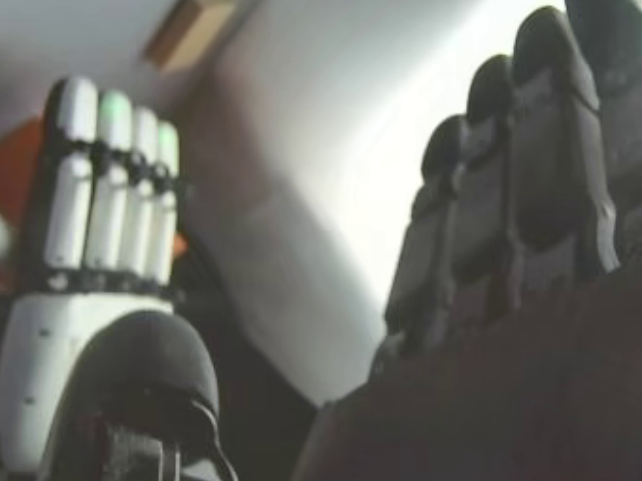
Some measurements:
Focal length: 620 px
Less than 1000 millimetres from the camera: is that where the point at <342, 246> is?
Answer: Yes
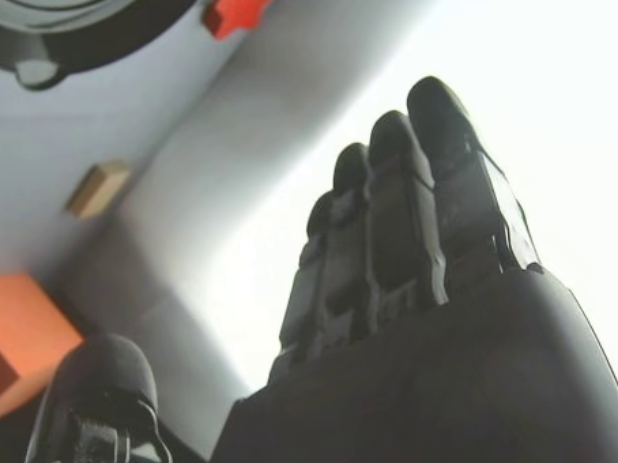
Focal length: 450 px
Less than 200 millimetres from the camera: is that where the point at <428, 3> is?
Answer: No
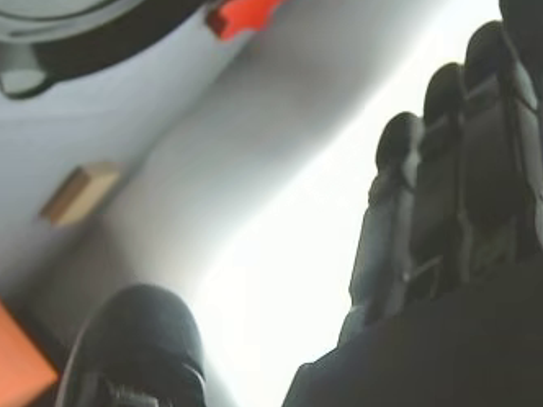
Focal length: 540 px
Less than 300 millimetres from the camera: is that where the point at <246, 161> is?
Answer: No
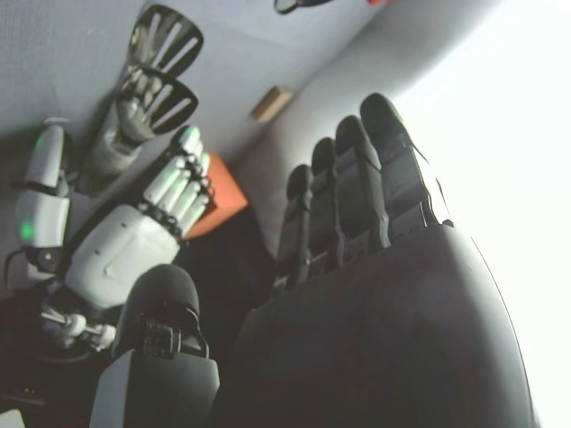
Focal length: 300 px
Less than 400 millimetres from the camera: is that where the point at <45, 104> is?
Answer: Yes
